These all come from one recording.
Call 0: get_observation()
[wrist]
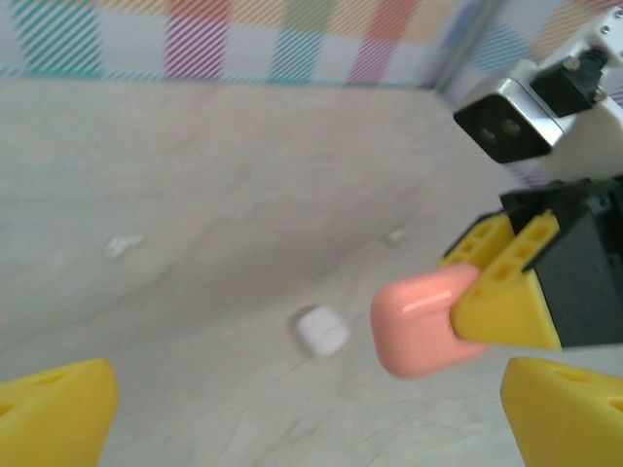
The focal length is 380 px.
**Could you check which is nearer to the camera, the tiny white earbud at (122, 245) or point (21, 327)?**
Point (21, 327).

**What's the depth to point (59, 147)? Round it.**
0.42 meters.

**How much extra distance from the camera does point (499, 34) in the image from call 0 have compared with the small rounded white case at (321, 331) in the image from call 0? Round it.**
0.38 meters.

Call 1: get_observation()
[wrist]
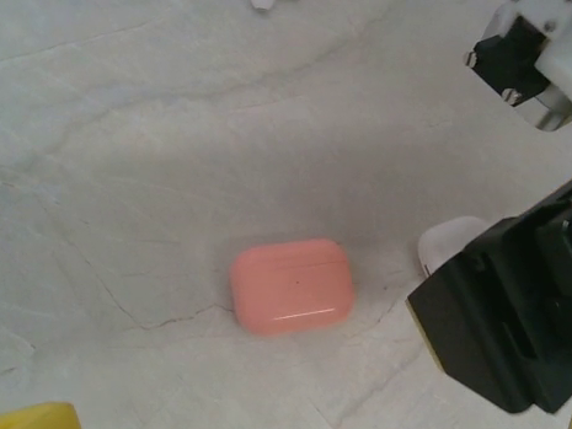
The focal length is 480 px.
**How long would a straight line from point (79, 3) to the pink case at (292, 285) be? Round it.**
0.20 meters.

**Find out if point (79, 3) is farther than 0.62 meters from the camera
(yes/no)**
No.

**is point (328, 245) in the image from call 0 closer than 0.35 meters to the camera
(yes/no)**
No.

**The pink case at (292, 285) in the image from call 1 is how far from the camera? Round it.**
0.23 meters.

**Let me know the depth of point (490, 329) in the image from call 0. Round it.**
0.16 meters.

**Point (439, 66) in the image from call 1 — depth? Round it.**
0.32 meters.

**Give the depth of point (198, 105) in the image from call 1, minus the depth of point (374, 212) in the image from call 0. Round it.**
-0.25 meters.

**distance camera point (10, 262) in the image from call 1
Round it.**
0.23 meters.

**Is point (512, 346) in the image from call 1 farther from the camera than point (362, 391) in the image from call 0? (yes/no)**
No.

